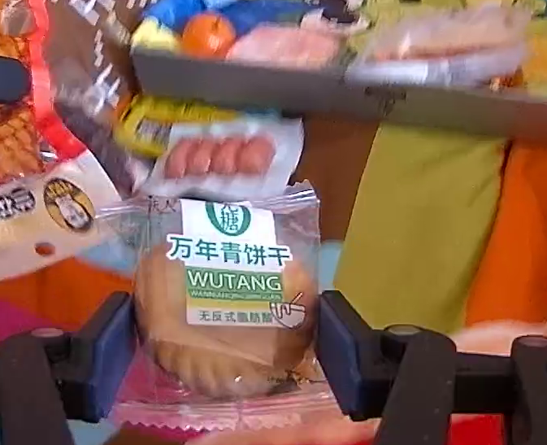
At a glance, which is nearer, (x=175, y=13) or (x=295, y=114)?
(x=295, y=114)

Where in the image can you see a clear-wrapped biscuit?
(231,304)

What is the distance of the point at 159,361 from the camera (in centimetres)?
12.0

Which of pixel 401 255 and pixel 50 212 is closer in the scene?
pixel 50 212

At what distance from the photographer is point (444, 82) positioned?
315 mm

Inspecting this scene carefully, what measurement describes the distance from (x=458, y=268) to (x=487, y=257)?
0.051 feet

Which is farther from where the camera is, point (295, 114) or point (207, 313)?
point (295, 114)

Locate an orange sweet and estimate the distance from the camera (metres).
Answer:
(206,33), 0.395 metres

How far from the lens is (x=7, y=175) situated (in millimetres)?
214

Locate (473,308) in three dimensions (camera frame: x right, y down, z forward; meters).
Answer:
(0.094, 0.042, 0.271)

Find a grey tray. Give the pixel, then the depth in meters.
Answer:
(414, 109), 0.331 meters

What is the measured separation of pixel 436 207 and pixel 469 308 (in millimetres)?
61

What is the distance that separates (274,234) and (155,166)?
0.802 ft

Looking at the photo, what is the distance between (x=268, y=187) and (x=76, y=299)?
4.69 inches

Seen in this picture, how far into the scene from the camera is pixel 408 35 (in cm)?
32.1

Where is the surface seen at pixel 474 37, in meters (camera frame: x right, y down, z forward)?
(0.111, -0.098, 0.305)

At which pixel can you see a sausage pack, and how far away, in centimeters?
[227, 158], 34.1 centimeters

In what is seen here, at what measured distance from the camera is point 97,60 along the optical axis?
0.393m

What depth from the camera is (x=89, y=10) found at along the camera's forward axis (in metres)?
0.395

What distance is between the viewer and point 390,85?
32.4 centimetres

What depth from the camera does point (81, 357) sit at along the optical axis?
3.76 inches
